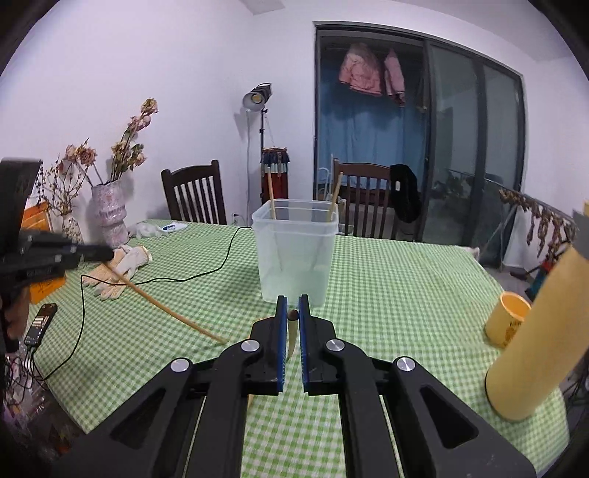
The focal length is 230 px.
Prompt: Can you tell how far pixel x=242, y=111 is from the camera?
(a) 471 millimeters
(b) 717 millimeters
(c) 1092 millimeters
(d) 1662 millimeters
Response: d

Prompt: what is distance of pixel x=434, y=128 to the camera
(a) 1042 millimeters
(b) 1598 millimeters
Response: b

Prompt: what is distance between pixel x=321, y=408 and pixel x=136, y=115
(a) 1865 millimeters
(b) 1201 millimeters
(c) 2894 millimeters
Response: b

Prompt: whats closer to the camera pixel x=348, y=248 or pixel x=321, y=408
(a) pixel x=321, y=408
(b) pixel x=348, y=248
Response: a

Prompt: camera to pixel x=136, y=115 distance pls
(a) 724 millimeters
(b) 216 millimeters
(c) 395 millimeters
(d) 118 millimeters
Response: a

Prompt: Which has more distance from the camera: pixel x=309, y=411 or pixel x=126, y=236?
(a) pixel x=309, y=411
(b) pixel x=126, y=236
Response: b

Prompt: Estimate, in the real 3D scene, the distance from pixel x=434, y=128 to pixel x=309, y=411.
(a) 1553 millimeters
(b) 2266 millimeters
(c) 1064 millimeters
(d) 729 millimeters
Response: b

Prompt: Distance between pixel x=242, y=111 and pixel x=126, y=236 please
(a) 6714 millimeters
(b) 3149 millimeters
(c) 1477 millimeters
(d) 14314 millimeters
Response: c

